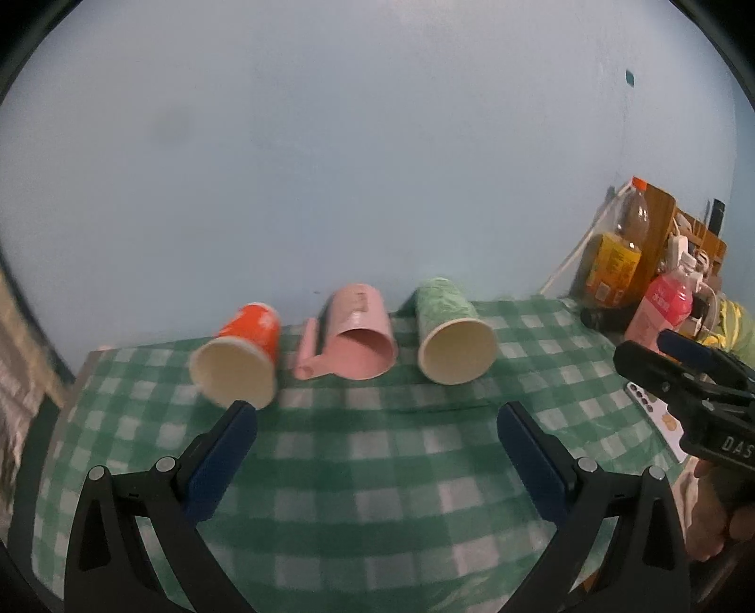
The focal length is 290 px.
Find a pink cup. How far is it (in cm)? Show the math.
Pixel: (360, 348)
Edges: (345, 286), (345, 377)
Apparent size = 377 − 286 = 91 px
Real size ≈ 10.9 cm
Depth = focal length × real size / apparent size = 290 × 10.9 / 91 = 34.7 cm
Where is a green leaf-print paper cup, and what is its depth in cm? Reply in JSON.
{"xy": [457, 343], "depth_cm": 29.9}
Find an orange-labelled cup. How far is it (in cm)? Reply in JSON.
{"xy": [234, 367], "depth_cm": 25.6}
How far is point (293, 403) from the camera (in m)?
0.294
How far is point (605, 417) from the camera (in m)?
0.267
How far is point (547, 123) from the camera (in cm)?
27.7
